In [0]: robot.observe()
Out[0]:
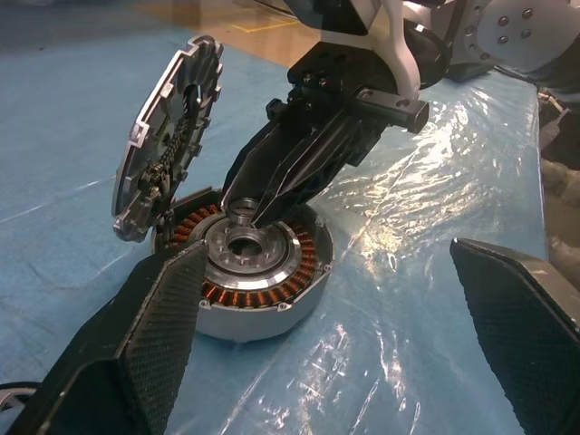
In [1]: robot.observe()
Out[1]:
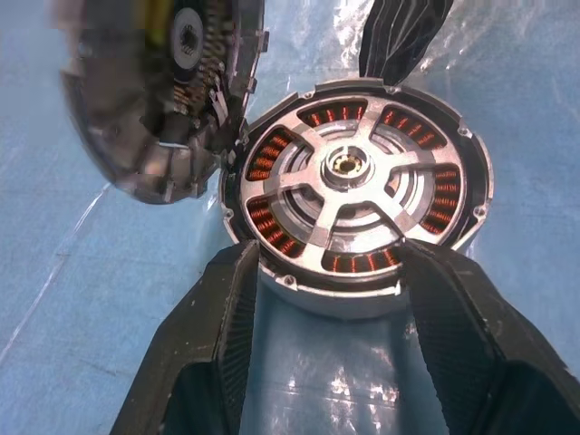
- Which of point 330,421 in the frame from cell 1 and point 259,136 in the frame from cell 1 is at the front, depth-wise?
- point 330,421 in the frame from cell 1
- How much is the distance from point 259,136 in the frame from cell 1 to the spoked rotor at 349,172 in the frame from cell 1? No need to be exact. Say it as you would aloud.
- thirty-nine millimetres
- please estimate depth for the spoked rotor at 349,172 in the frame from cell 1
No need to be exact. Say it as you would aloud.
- one hundred thirty millimetres
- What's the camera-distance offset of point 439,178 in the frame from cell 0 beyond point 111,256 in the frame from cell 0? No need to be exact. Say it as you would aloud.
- one hundred thirty-eight millimetres
